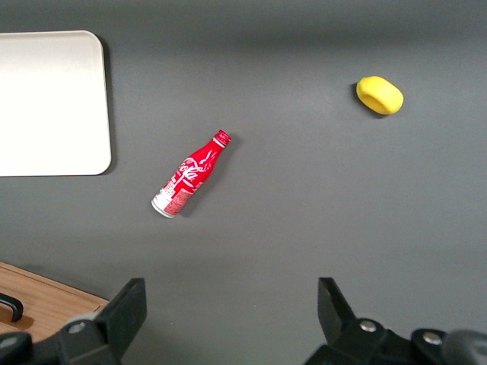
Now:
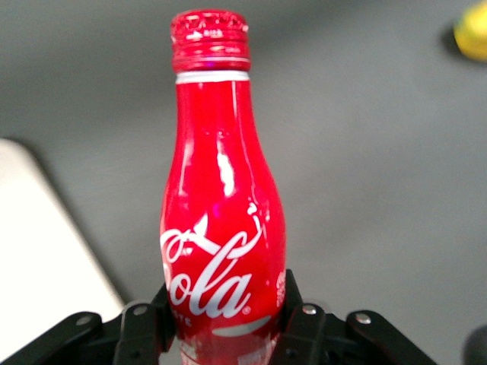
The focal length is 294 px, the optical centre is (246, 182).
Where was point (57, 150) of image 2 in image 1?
[111, 54]
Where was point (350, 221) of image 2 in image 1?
[247, 162]
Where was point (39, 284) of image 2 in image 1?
[72, 116]
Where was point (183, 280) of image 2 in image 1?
moved
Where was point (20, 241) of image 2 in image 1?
[74, 90]
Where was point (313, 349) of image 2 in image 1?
on the gripper
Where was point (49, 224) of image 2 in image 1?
[91, 89]
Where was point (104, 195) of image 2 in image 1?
[124, 87]
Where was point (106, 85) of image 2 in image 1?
[150, 32]
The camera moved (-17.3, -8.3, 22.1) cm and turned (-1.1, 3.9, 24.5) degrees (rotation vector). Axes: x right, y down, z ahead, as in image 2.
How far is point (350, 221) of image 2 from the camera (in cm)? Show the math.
In image 1: (247, 162)
Lens distortion: small
Corrected for the turn = (247, 162) rotated by (1.1, -3.9, -24.5) degrees = (218, 162)
Parallax in x = 218 − 350 = -132 px
Pixels from centre = 218 − 246 = -28 px
Depth = (focal length × move right − pixels from centre × move ahead) ÷ parallax = (294 × (-17.3) − (-28) × 22.1) ÷ (-132) = (-5086.2 − (-618.8)) ÷ (-132) = -4467.4 ÷ (-132) = 33.8 cm
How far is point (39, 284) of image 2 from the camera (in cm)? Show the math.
In image 1: (72, 116)
Lens distortion: small
Corrected for the turn = (72, 116) rotated by (1.1, -3.9, -24.5) degrees = (30, 193)
Parallax in y = 193 − 284 = -91 px
Pixels from centre = 193 − 182 = 11 px
Depth = (focal length × move down − pixels from centre × move ahead) ÷ parallax = (294 × (-8.3) − 11 × 22.1) ÷ (-91) = (-2440.2 − 243.1) ÷ (-91) = -2683.3 ÷ (-91) = 29.5 cm
